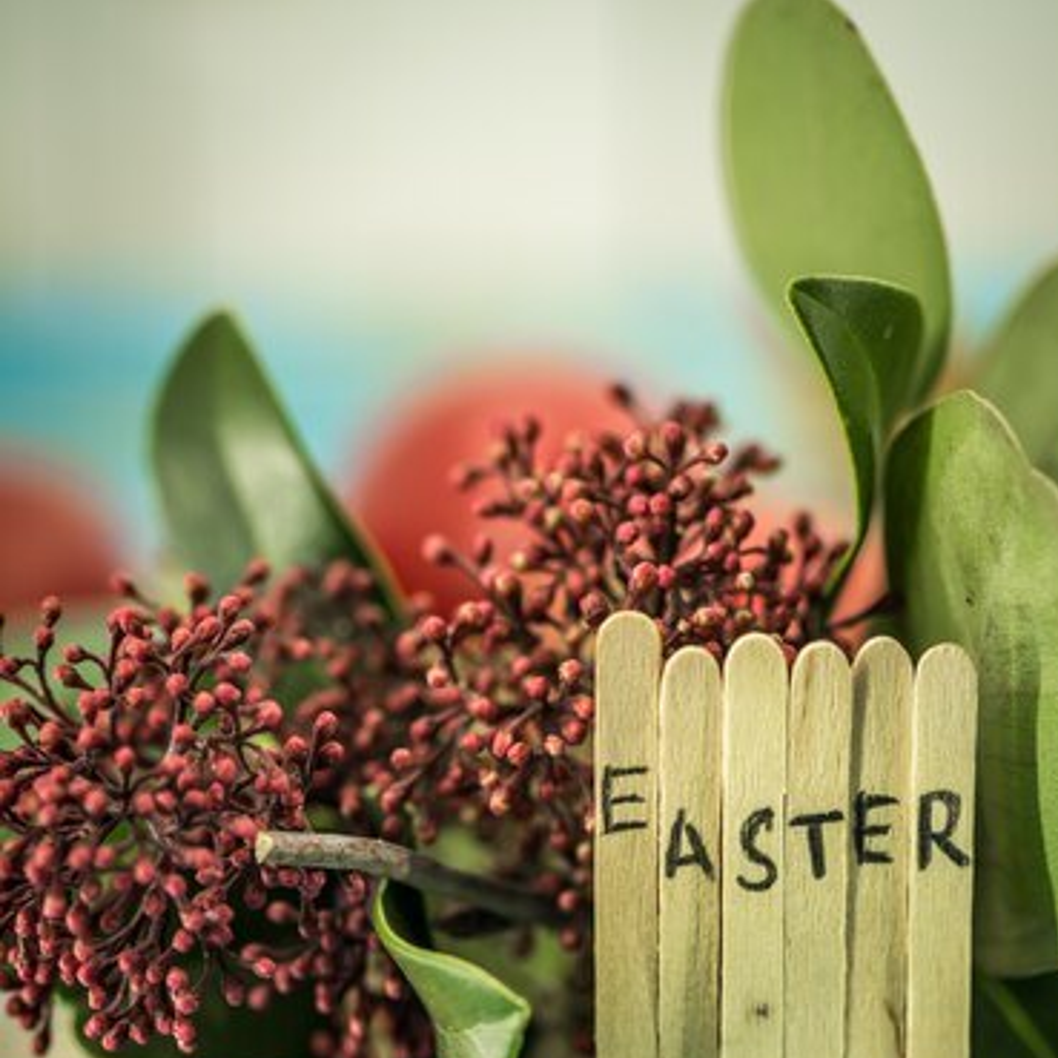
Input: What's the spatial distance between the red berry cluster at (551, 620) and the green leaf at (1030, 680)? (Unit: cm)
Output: 4.5
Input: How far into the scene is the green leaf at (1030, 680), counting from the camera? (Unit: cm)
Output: 27.3
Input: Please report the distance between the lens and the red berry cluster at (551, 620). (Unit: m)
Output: 0.287
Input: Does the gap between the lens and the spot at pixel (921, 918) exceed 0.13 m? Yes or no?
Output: Yes.
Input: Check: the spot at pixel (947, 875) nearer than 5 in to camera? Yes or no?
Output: No.
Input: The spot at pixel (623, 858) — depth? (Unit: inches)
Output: 10.8
